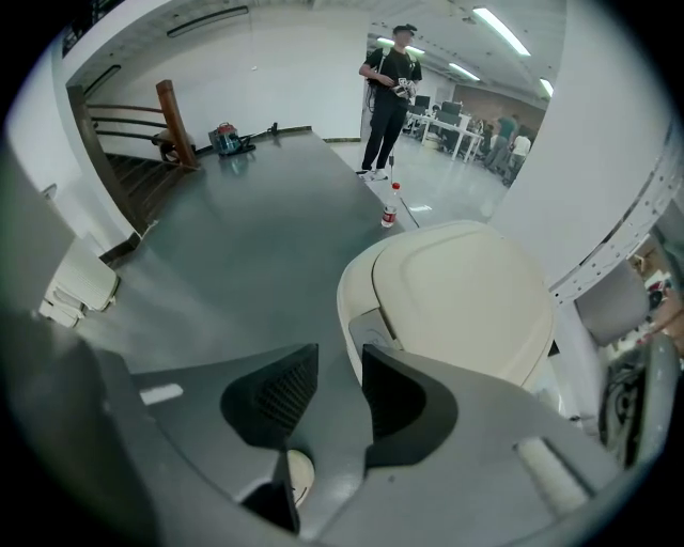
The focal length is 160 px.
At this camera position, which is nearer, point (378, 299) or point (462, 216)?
point (378, 299)

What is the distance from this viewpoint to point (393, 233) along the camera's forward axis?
2.533 feet

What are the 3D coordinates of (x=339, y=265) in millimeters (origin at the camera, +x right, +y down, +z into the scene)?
(-10, -9, 651)

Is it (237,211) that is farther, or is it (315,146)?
(315,146)

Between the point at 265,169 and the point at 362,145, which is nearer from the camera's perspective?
the point at 265,169

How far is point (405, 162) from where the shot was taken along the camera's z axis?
2406 millimetres

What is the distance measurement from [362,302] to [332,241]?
62.2cm

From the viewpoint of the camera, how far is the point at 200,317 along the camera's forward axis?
496 mm

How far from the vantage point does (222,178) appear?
1240mm

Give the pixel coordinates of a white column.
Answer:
[605, 140]

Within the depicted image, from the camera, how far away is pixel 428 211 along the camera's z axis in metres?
1.556

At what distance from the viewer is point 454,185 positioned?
206.0cm

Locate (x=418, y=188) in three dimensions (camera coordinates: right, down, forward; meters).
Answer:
(0.989, -1.023, 1.849)

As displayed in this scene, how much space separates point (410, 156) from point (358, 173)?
2232 millimetres

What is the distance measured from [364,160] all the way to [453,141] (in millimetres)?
3161

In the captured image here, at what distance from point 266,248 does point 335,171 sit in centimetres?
93.3

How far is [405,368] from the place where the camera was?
6.6 cm

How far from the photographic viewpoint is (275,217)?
2.745ft

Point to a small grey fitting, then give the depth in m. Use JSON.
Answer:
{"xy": [368, 327], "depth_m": 0.117}
